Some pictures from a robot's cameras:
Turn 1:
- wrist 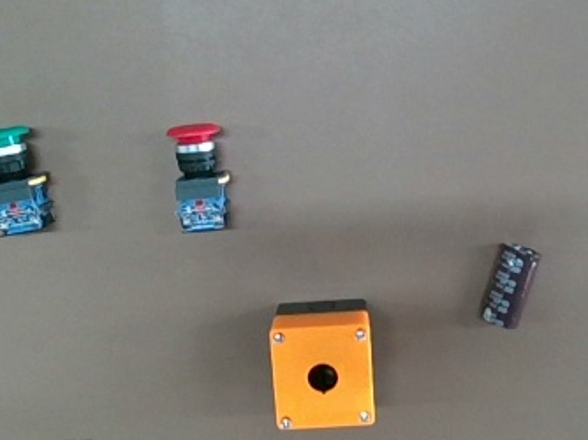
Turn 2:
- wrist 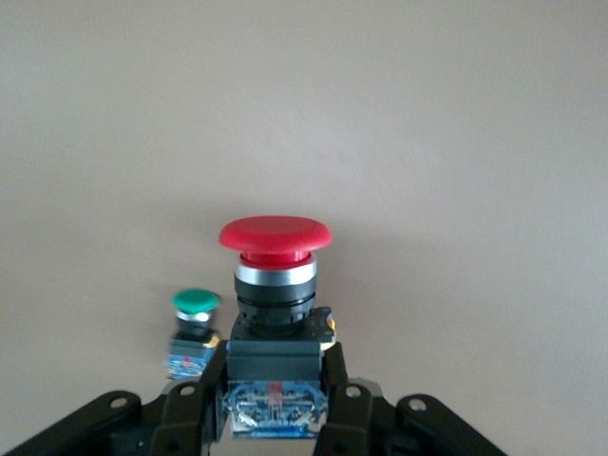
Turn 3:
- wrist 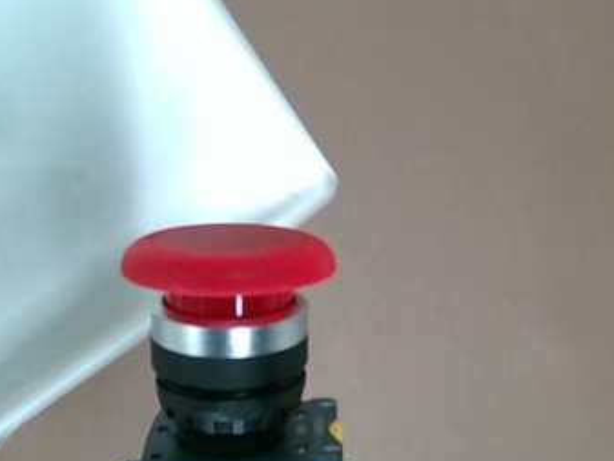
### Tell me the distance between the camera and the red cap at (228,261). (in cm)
approximately 12.5cm

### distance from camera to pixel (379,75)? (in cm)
approximately 48.8cm

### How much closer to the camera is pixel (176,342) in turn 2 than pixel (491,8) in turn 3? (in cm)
17.2cm

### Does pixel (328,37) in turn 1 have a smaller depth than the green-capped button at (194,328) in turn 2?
no

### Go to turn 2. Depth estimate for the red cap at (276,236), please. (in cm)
approximately 12.7cm

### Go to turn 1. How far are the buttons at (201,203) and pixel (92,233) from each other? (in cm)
approximately 10.2cm

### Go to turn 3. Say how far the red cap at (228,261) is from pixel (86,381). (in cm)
approximately 37.1cm

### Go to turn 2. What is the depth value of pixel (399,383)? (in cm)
approximately 35.8cm

